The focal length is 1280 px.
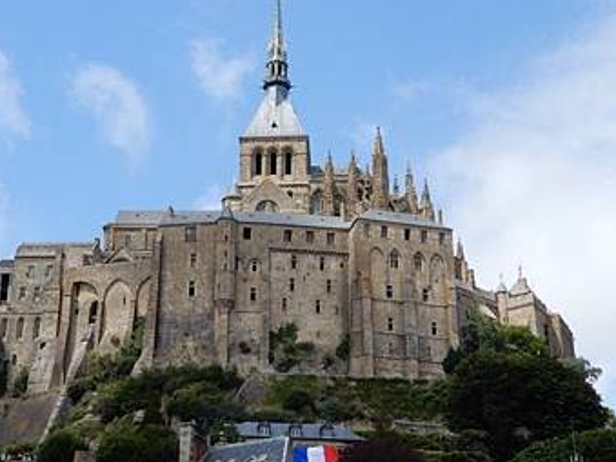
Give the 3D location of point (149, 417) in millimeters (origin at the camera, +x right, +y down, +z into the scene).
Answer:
(-9196, 10833, 73609)

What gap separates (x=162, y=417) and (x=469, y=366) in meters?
18.2

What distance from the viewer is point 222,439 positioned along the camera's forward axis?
5995 centimetres

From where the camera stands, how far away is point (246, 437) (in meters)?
62.6

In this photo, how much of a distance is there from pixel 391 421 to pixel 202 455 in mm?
31986

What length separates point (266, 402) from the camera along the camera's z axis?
77.6 metres

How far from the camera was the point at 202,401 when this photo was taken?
74.3 metres

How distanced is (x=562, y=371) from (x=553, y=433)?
592 centimetres

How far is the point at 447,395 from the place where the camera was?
75.4 meters

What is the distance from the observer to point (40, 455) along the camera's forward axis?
60.5m

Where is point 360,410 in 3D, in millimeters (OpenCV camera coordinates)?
(3203, 10873, 77084)

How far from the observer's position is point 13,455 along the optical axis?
71183 mm

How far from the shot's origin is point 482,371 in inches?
2826

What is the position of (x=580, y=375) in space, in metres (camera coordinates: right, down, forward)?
(15.90, 8.44, 74.38)

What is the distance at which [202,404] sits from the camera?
73.5 m

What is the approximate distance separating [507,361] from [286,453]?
3241cm
